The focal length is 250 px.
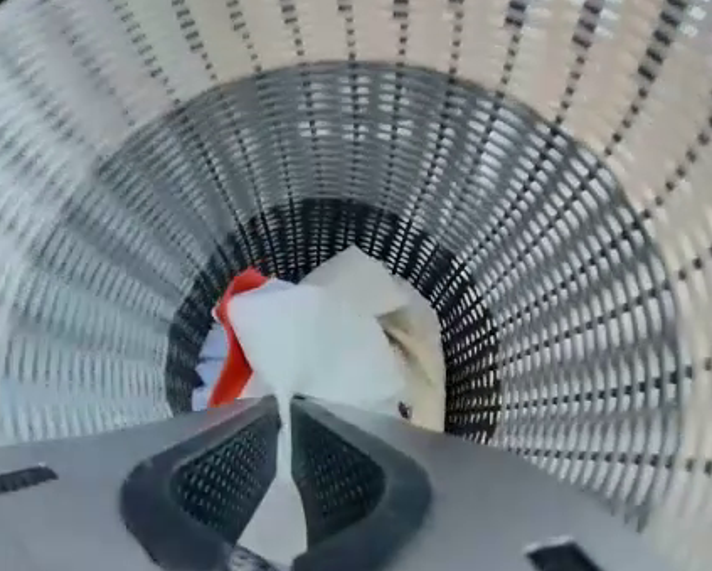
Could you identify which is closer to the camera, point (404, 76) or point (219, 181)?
point (404, 76)

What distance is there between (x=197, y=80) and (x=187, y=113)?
0.030m

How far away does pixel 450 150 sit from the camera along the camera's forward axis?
20.2 centimetres

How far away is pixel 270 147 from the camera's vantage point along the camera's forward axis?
0.224m

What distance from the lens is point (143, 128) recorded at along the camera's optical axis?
0.135 m

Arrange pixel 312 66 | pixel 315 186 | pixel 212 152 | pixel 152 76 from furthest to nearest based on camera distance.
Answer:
pixel 315 186 → pixel 212 152 → pixel 312 66 → pixel 152 76

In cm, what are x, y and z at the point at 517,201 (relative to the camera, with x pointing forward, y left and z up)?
(18.8, -12.9, 6.2)

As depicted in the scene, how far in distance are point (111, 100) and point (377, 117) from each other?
0.722 ft

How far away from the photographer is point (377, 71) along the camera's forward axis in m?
0.169

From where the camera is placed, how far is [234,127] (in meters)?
0.192

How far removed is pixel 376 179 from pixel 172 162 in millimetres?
200

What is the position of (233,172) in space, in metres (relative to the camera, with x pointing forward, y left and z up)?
(0.224, 0.122, 0.117)

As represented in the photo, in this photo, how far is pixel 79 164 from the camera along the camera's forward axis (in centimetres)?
10.2

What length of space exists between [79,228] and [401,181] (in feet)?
0.961

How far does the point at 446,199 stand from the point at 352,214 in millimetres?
104

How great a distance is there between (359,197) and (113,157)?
239 millimetres

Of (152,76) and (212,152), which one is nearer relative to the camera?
(152,76)

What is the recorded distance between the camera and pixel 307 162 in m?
0.245

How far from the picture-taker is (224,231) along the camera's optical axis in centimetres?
25.9

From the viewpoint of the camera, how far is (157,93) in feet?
0.417

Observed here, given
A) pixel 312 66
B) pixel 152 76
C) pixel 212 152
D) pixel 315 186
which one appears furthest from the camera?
pixel 315 186

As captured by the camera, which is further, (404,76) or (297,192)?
(297,192)

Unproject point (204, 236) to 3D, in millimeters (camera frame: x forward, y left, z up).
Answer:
(243, 165, 54)
